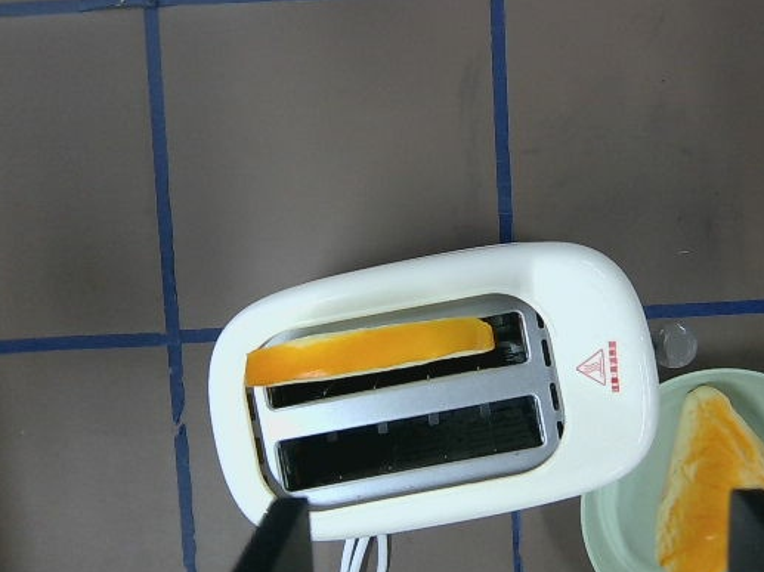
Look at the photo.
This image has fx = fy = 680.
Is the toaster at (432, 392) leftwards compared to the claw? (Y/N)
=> Y.
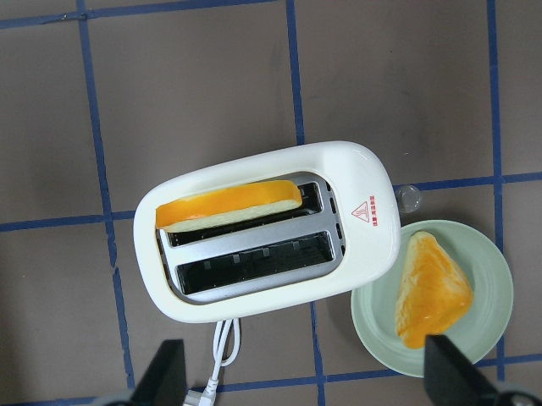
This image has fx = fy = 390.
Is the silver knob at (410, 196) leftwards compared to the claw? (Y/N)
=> N.
